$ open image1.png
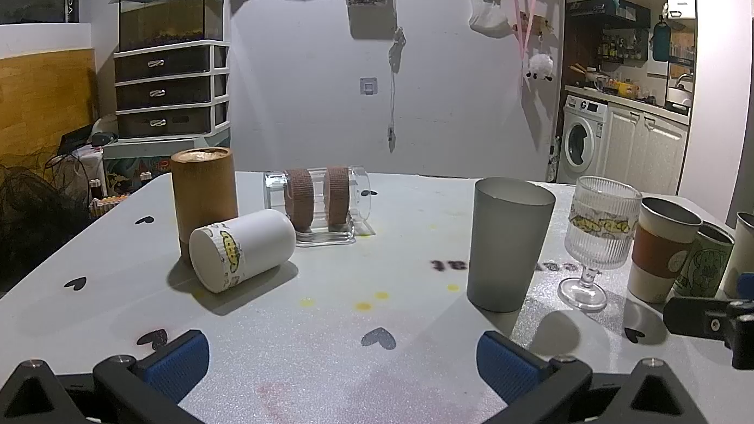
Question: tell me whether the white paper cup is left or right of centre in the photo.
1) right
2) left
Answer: 2

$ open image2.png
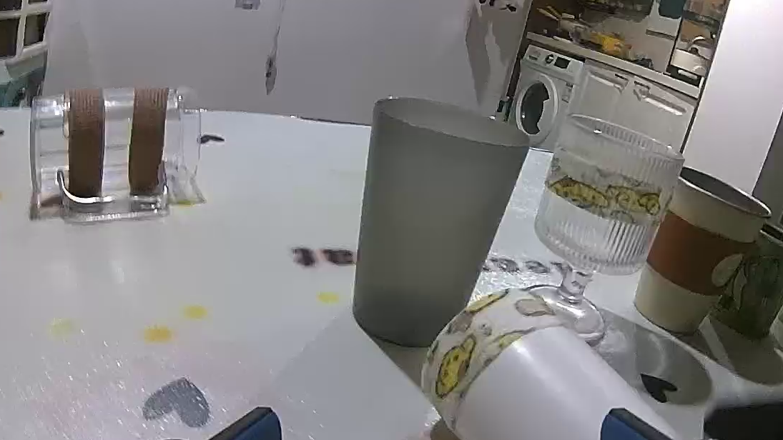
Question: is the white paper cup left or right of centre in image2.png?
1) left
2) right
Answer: 2

